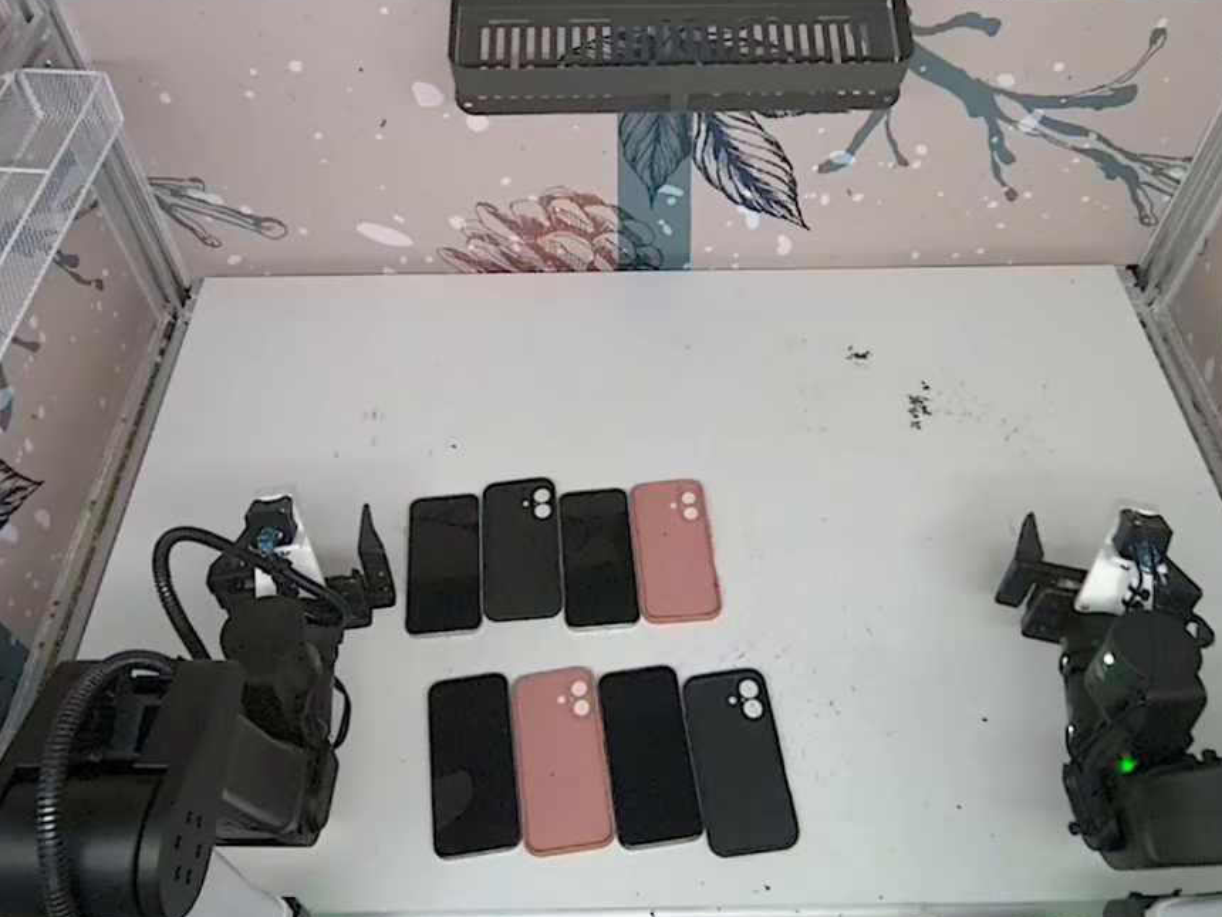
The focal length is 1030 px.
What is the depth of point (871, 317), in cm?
121.8
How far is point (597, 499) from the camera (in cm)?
104.2
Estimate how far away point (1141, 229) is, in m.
1.245
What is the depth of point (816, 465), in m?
1.096
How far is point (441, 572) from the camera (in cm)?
99.0
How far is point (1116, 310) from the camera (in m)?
1.242
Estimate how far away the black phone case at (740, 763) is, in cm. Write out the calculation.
Endpoints: (724, 671), (755, 855)
True span ≈ 14.9 cm
Apparent span = √((755 − 724)² + (855 − 671)²) = 187 px
Depth = focal length × true span / apparent span = 1030 × 14.9 / 187 = 82.1 cm
